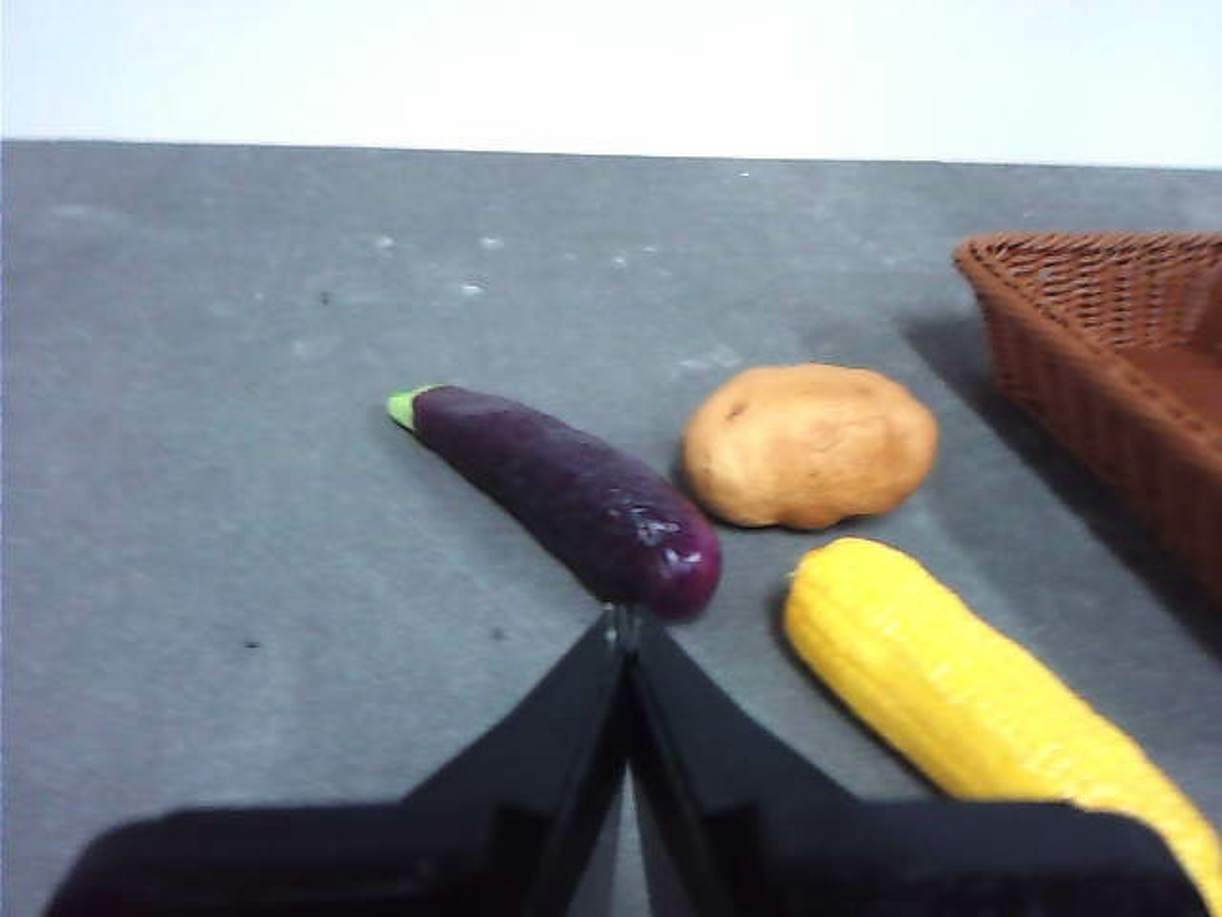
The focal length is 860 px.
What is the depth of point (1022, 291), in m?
0.39
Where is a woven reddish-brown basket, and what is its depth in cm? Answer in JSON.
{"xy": [1119, 365], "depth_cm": 33.3}
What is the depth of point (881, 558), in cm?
26.5
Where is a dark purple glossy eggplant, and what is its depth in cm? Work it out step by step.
Position in the image: (566, 493)
Opposite edges: (530, 533), (608, 446)
Span in the image = √((608 - 530)² + (533 - 446)²) = 117 px
Actual span ≈ 4.2 cm
Depth = focal length × actual span / span in the image = 860 × 4.2 / 117 = 30.9 cm
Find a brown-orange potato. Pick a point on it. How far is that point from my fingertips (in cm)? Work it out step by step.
Where the fingertips would meet: pixel (625, 635), depth ≈ 13.3 cm
Brown-orange potato: pixel (810, 442), depth ≈ 30.7 cm
Forward = object depth - fingertip depth = 30.7 - 13.3 = 17.4 cm
Right of the fingertips ≈ 6.6 cm
Down from the fingertips ≈ -3.3 cm
Total distance = √(forward² + right² + down²) = √(17.4² + 6.6² + (-3.3)²) = 18.9 cm
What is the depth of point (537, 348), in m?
0.44
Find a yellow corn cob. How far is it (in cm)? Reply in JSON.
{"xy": [984, 698], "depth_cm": 22.4}
